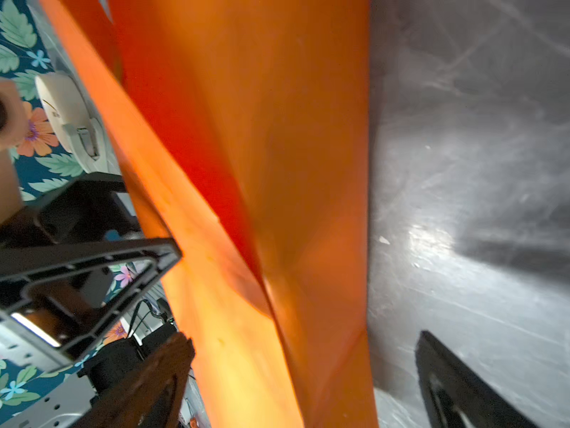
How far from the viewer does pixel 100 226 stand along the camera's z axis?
0.203 meters

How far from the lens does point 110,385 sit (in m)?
0.405

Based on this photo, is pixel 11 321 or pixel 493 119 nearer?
pixel 493 119

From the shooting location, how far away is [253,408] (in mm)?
146

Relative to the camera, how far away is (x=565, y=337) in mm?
93

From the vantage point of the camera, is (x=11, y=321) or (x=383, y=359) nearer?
(x=11, y=321)

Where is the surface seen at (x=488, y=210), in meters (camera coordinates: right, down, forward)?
(0.085, -0.001, 0.096)

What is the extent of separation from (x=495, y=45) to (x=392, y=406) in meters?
0.209

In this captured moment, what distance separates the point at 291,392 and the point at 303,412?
0.52 inches

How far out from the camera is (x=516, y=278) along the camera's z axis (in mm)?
98

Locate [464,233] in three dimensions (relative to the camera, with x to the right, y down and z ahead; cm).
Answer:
(8.1, 0.8, 10.5)

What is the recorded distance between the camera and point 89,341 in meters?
0.143

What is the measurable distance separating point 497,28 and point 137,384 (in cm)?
15.9

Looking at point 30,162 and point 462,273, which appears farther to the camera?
point 30,162

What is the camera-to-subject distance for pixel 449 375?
70 millimetres

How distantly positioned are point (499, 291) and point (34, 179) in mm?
815

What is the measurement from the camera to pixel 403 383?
160mm

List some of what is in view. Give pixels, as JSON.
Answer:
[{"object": "paper", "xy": [275, 185]}]
